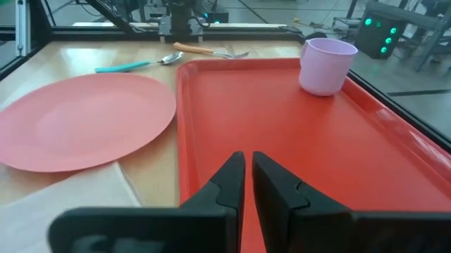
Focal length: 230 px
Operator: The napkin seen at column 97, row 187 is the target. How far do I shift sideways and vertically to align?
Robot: Move 15.0 centimetres left and 9.5 centimetres down.
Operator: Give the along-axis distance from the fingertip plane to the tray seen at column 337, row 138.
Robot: Still 22.1 centimetres.
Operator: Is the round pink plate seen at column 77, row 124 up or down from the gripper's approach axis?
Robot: Go down.
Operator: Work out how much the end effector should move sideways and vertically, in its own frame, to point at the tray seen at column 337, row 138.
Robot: Move the gripper 16.0 centimetres right and 8.4 centimetres down.
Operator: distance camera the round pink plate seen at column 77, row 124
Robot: 33.8 centimetres, roughly.
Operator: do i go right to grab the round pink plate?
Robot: No
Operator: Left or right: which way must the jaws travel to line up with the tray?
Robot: That's right.
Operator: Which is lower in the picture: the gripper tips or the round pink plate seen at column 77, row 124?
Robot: In the picture, the gripper tips appear lower than the round pink plate seen at column 77, row 124.
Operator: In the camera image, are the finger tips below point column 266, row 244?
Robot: No.
